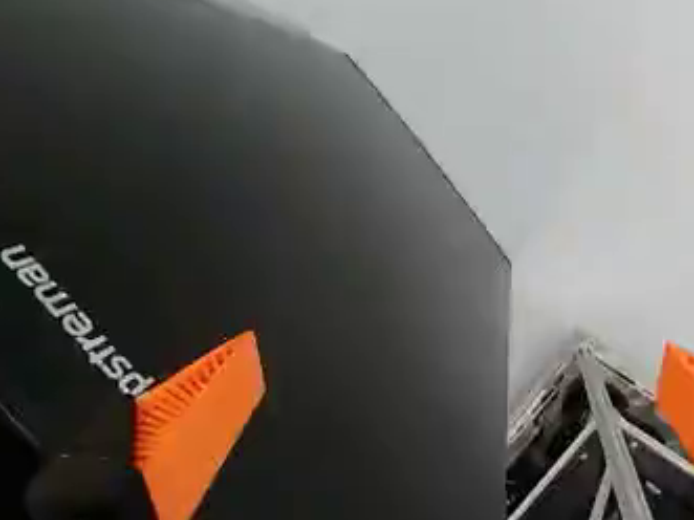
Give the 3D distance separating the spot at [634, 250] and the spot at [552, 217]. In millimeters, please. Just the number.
155
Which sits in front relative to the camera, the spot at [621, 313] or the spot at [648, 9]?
spot at [648, 9]
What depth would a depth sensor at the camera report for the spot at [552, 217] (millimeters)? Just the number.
818
